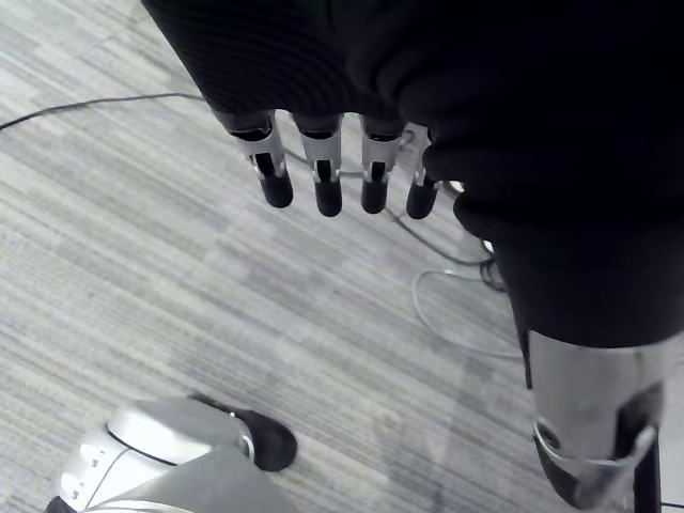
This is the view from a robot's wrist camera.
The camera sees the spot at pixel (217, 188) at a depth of 26.2 inches.
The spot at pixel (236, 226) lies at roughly 25.3 inches from the camera.
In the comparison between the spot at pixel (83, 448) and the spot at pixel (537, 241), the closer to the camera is the spot at pixel (537, 241).
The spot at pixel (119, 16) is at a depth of 29.5 inches.
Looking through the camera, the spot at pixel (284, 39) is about 3.4 inches away.
